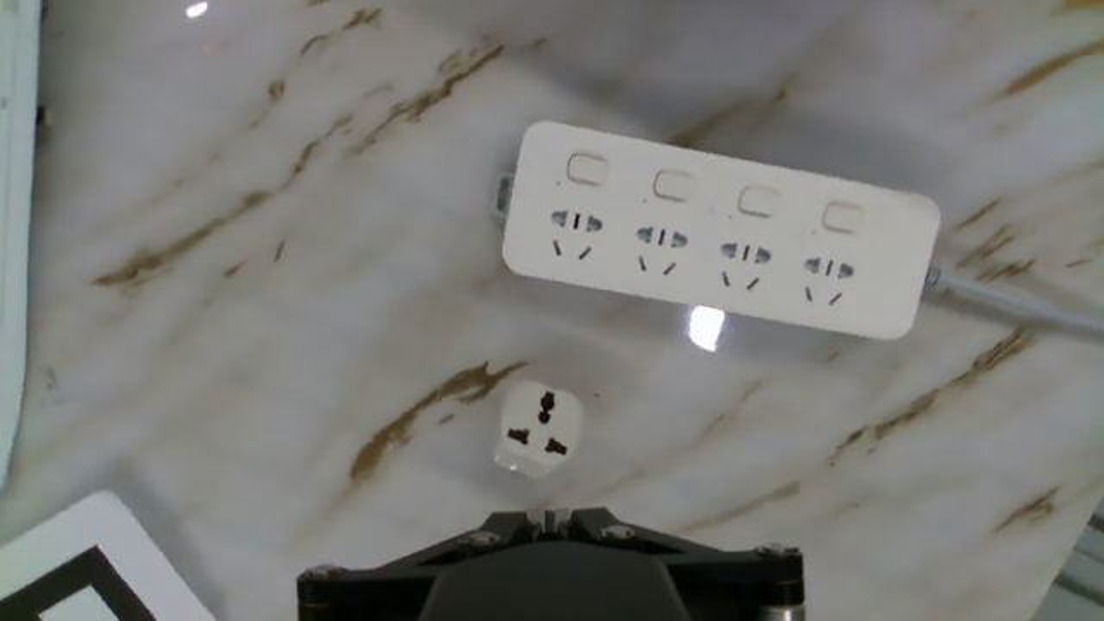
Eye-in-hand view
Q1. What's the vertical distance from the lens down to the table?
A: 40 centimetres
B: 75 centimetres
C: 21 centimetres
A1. A

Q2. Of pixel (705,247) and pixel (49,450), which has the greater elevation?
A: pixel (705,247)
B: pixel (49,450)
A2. A

